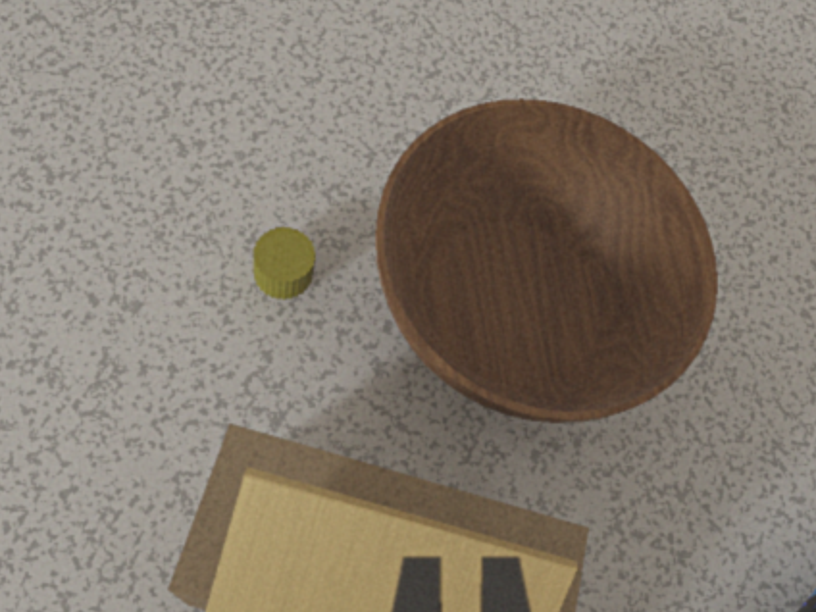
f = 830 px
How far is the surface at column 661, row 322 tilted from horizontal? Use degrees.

64 deg

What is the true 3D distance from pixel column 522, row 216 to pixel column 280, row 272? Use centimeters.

11.9 cm

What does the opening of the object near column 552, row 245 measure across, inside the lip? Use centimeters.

13.5 cm

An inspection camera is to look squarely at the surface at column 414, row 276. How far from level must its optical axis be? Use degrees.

36 deg

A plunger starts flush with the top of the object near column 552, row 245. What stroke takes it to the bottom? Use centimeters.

5.6 cm

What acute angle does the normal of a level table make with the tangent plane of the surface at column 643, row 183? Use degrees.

16 deg

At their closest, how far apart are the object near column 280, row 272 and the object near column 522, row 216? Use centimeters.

3.1 cm

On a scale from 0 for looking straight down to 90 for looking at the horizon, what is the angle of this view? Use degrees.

24 deg

